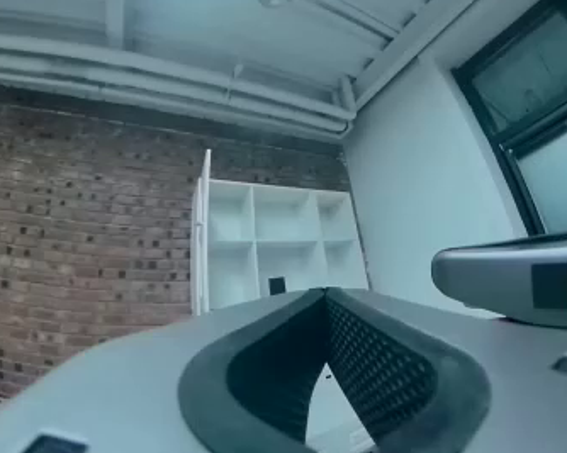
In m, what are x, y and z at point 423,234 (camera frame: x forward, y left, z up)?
(1.486, -0.871, -0.083)

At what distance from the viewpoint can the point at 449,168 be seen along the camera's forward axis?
1.29 meters

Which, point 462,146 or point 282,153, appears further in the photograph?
point 282,153

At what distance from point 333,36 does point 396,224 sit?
1.42m

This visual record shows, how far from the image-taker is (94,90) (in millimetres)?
1286

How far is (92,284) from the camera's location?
1.23 m

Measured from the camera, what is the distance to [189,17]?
1.24m

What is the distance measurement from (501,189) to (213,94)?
5.919ft

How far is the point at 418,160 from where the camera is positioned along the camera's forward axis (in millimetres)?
1488

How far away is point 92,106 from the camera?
139.8 cm

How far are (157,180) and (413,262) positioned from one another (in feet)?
5.55

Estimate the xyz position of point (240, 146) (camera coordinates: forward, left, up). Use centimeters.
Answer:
(180.8, 32.7, 57.2)

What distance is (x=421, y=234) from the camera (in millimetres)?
1499

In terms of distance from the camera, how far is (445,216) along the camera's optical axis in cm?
133.4

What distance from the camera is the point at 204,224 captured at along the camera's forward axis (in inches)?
38.45

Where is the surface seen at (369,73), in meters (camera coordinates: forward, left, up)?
(1.695, -0.666, 1.192)

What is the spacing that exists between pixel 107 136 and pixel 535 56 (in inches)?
111.46

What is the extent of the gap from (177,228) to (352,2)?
5.795ft

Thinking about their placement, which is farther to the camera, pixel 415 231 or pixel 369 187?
pixel 369 187

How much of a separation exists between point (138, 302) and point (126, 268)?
18.6cm

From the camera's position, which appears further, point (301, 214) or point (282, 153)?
point (282, 153)
